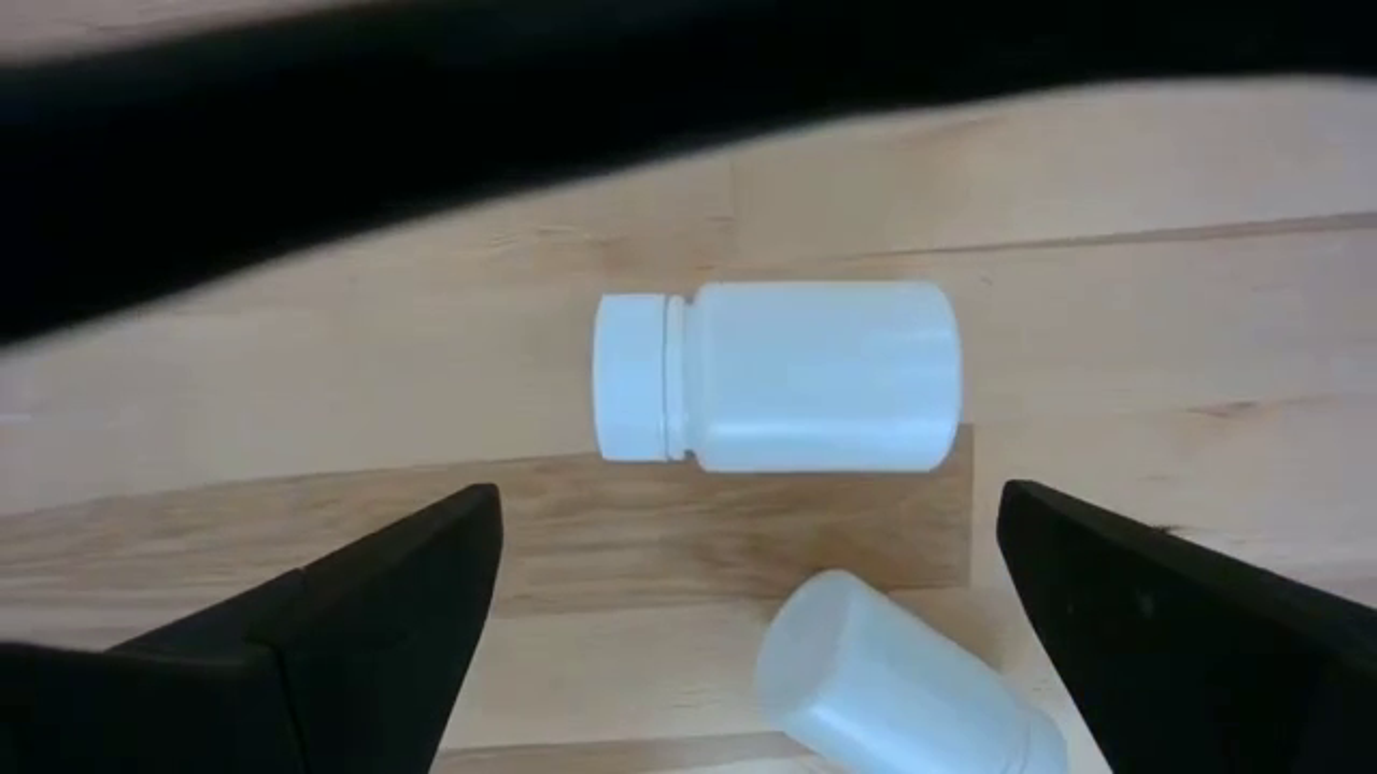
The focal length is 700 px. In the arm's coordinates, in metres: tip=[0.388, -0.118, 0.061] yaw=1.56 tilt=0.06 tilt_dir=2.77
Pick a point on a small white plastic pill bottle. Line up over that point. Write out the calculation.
Small white plastic pill bottle: at (771, 377)
Spot straight below the gripper: (742, 447)
Gap right in the image ≈ 0.006 m
Gap up in the image ≈ 0.014 m
Image right, in the arm's axes = (cos(yaw), sin(yaw)) = (cos(1.56), sin(1.56)) = (0.011, 1.000)
Image up, in the arm's axes = (-sin(yaw), cos(yaw)) = (-1.000, 0.011)
Move = gap right · image right + gap up · image up = 0.006 · (0.011, 1.000) + 0.014 · (-1.000, 0.011) = (-0.014, 0.006) m
Goal = tip + move = (0.388, -0.118) + (-0.014, 0.006) = (0.374, -0.112) m
Distance to move = √((-0.014)² + 0.006²) = 0.015 m
Lined up before moving (within 0.02 m)? 0.015 < 0.02, so yes
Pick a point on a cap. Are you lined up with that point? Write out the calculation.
Cap: at (629, 330)
Spot straight below the gripper: (742, 447)
Gap right in the image ≈ -0.022 m
Gap up in the image ≈ 0.022 m
Image right, in the arm's axes = (cos(yaw), sin(yaw)) = (cos(1.56), sin(1.56)) = (0.011, 1.000)
Image up, in the arm's axes = (-sin(yaw), cos(yaw)) = (-1.000, 0.011)
Move = gap right · image right + gap up · image up = -0.022 · (0.011, 1.000) + 0.022 · (-1.000, 0.011) = (-0.022, -0.022) m
Goal = tip + move = (0.388, -0.118) + (-0.022, -0.022) = (0.366, -0.140) m
Distance to move = √((-0.022)² + (-0.022)²) = 0.031 m
Lined up (within 0.02 m)? 0.031 ≥ 0.02, so no
